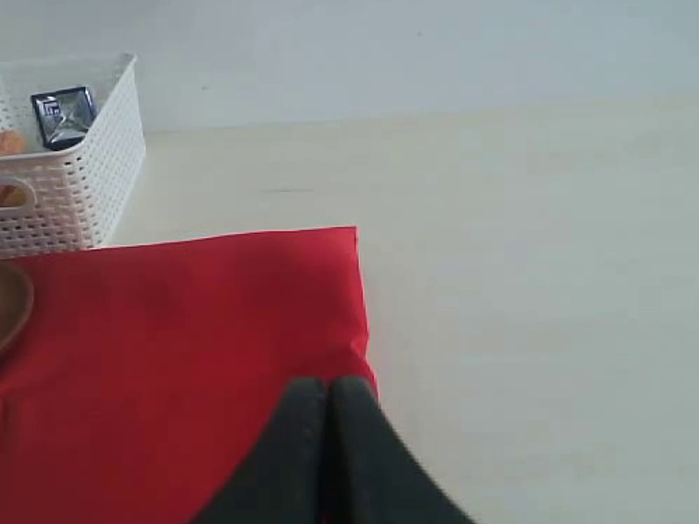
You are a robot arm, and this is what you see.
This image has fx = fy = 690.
- I'd like the distance from the camera to the pale table seen at (577, 321).
(a) 82.5 cm (b) 41.6 cm
- b
- i need the depth for pixel (262, 80)
(a) 31.7 cm (b) 66.0 cm
- b
- Has pixel (568, 258) got more than 33 cm of space between it and the camera?
(a) No (b) Yes
- b
- What's the distance from my viewpoint to pixel (621, 88)?
(a) 47.1 cm (b) 68.1 cm
- b
- which is deeper pixel (614, 2) or pixel (656, 374)
(a) pixel (614, 2) (b) pixel (656, 374)
- a
